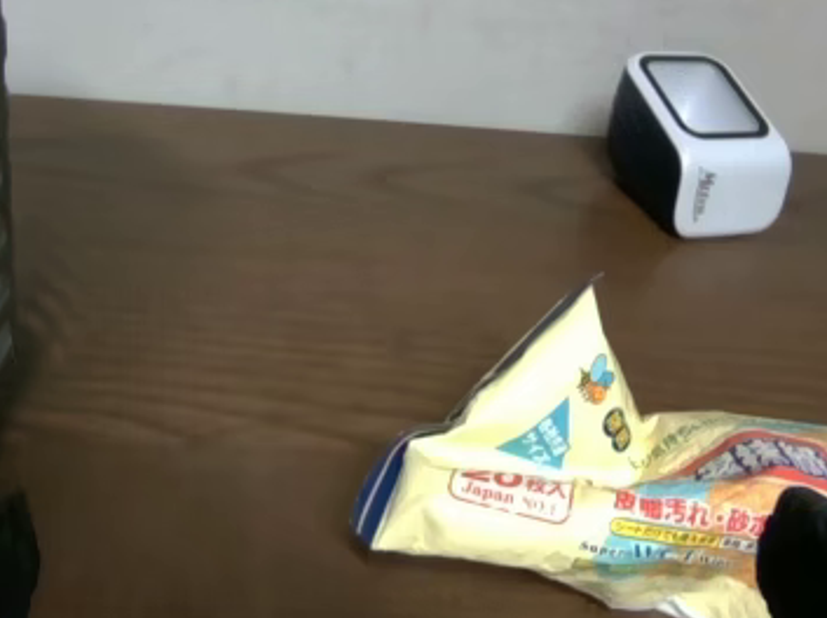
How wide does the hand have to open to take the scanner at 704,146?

Approx. 12.0 centimeters.

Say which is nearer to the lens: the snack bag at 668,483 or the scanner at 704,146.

The snack bag.

